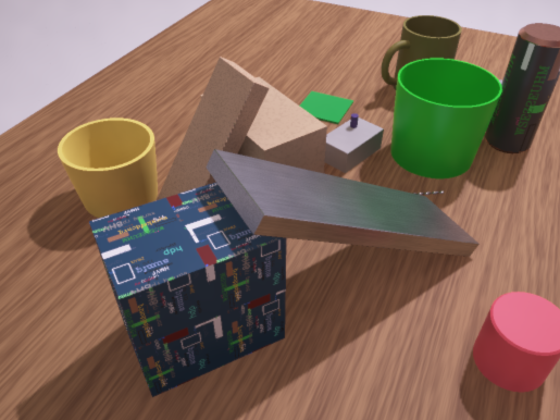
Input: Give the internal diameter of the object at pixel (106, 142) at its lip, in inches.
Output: 3.2
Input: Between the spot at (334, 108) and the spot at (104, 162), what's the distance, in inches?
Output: 11.5
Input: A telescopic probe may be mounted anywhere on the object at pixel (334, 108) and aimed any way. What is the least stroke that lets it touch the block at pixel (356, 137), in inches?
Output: 1.1
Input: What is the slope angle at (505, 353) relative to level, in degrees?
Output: 90
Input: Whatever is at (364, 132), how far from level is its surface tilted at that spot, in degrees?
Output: 0
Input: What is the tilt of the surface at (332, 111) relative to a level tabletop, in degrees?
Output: 0
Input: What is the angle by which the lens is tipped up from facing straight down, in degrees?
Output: 49
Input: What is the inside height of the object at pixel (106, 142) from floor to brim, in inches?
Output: 2.4
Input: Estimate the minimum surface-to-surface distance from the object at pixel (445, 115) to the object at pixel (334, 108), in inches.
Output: 2.9
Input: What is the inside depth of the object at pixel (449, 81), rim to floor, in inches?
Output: 3.5
